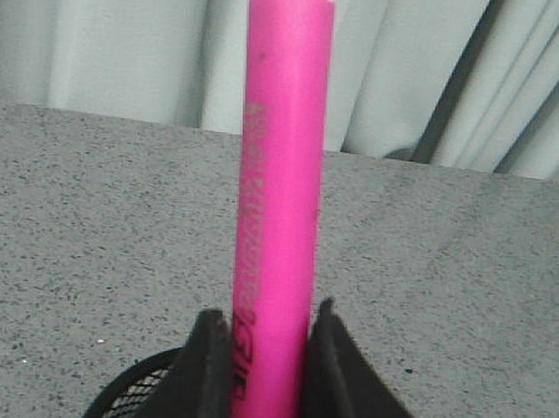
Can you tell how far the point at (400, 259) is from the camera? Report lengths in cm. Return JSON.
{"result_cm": 44.4}
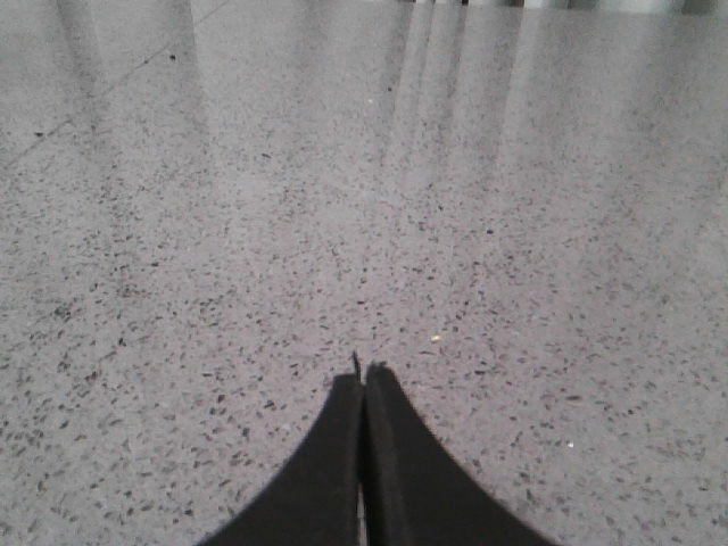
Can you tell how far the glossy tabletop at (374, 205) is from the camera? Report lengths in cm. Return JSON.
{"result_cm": 25.6}
